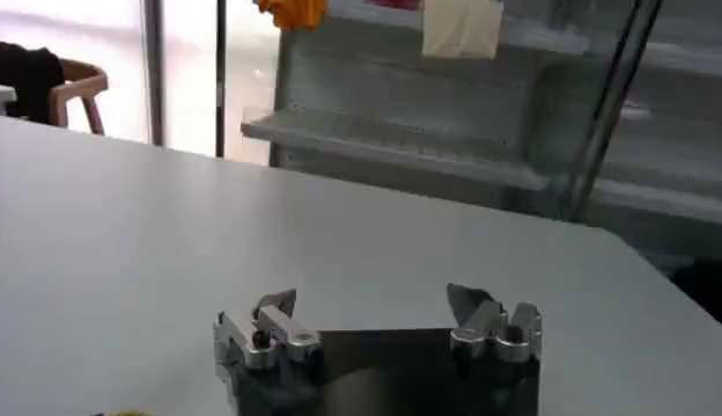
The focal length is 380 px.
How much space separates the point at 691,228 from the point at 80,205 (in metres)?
1.787

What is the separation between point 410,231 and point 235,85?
1518 mm

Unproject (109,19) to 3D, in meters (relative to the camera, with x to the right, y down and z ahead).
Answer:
(-1.153, -0.862, 1.769)

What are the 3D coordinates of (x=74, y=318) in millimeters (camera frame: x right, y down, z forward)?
(-185, 71, 246)

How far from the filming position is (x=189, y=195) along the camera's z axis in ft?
1.498

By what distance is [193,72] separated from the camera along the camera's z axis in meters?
1.755

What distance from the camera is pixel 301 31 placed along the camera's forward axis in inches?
54.91

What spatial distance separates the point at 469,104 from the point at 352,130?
0.454 m

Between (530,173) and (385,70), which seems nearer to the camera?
(530,173)

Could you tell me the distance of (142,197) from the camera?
0.431m

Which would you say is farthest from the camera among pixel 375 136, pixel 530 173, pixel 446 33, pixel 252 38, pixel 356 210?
pixel 252 38

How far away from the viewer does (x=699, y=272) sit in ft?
4.091

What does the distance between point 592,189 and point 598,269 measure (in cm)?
74.0

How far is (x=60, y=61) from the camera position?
1.697 m

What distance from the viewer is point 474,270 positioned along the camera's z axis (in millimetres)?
382

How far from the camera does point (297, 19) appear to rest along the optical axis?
101.8 centimetres

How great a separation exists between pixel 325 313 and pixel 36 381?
0.169 meters

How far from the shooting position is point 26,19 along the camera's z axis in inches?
72.53

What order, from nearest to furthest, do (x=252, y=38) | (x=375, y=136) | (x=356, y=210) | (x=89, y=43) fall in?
(x=356, y=210) < (x=375, y=136) < (x=252, y=38) < (x=89, y=43)

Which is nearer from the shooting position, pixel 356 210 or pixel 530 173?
pixel 356 210

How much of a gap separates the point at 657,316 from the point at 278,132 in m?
0.995

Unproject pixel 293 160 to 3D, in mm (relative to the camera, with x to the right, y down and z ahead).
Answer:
(-269, -188, 1532)

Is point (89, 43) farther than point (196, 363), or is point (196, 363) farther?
point (89, 43)
